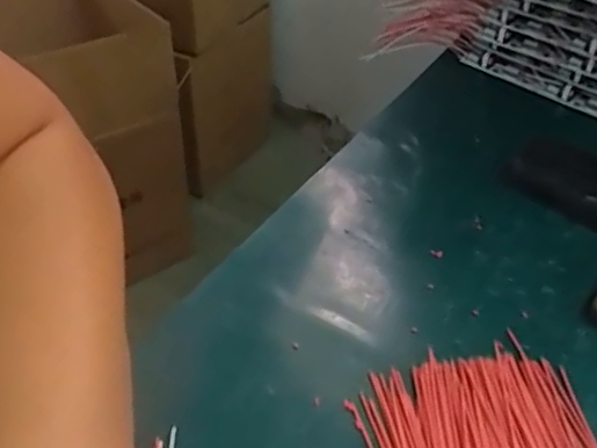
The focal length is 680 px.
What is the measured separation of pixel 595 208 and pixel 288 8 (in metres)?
1.347

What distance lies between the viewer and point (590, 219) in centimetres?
41.9

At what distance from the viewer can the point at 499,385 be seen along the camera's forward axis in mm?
318

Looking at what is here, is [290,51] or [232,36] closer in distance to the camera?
[232,36]

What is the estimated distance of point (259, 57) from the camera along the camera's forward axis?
4.718ft

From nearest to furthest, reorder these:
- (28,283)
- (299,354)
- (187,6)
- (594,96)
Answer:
(28,283), (299,354), (594,96), (187,6)

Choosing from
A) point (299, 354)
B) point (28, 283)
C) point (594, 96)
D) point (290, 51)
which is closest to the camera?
point (28, 283)

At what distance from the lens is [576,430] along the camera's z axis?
307 mm

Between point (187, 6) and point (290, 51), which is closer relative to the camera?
point (187, 6)

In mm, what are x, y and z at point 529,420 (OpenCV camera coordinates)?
(105, 90, 307)

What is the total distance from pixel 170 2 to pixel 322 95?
19.99 inches

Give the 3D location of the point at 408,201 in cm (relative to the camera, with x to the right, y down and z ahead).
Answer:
(6.8, -1.4, 42.1)

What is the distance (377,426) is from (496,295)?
11.3cm

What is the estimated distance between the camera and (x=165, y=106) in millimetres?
1131

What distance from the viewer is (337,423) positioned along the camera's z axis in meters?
0.309

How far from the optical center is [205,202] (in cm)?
151.6

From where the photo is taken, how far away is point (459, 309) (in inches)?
14.43

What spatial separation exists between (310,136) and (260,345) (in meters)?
1.417

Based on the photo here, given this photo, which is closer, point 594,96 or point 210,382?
point 210,382

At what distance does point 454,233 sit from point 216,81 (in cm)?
107.2

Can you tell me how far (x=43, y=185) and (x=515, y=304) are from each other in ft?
0.816

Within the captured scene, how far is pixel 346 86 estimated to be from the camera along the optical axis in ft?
5.306

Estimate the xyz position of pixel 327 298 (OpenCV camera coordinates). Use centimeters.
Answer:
(1.6, 4.0, 36.8)
